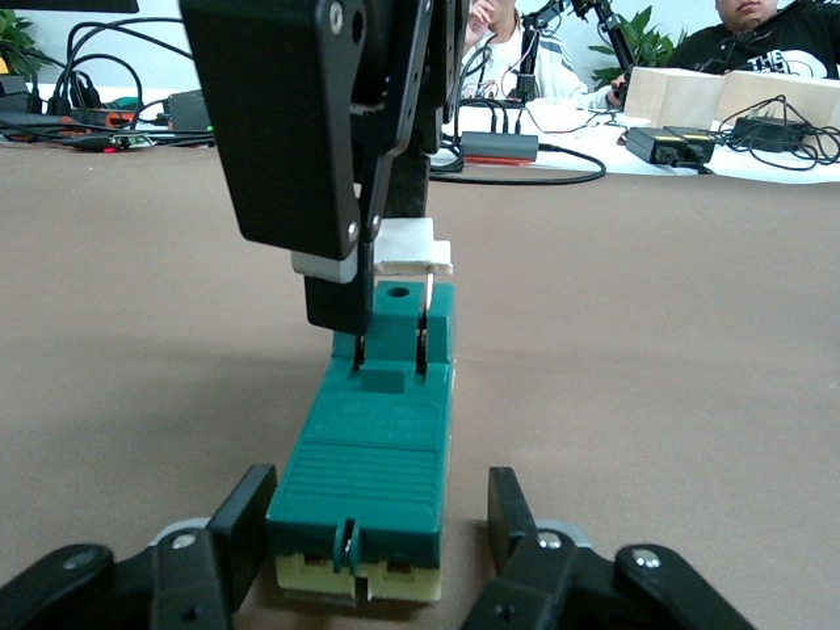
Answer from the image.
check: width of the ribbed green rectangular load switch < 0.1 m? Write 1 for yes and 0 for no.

1

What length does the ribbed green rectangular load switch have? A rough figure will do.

About 0.08 m.

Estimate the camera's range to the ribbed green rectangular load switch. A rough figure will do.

About 0.12 m.

